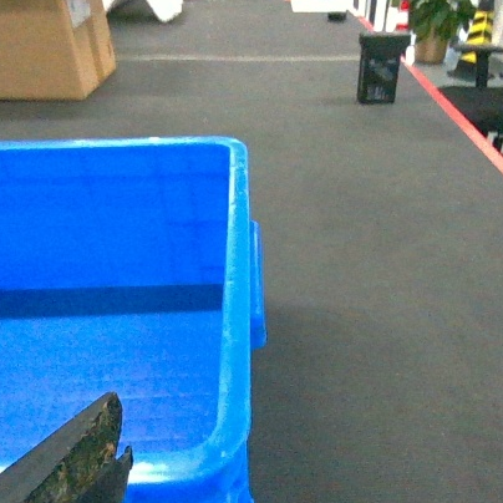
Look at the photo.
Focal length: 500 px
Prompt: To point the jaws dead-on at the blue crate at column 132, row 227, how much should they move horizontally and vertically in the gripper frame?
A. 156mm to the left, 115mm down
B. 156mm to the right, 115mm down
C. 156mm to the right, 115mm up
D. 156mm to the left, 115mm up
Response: A

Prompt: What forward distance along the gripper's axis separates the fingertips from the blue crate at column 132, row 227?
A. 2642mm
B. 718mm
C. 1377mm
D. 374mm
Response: D

